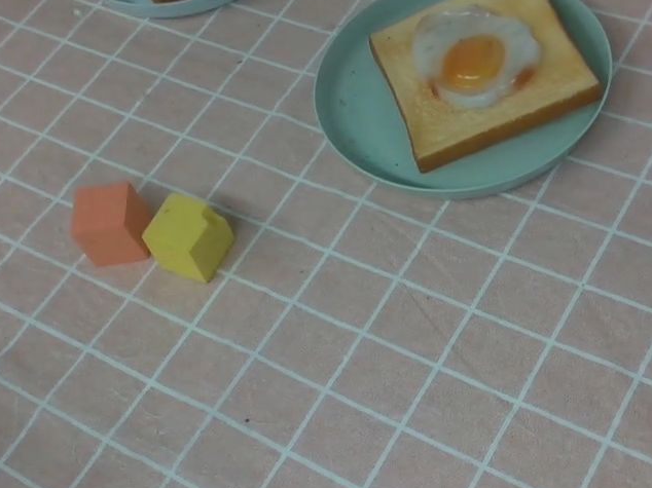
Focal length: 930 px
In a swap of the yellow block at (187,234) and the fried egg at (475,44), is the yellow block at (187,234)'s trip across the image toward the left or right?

right

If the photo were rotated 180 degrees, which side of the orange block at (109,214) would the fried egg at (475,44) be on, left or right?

left

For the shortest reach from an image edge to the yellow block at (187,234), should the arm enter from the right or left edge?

left

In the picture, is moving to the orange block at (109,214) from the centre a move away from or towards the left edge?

towards

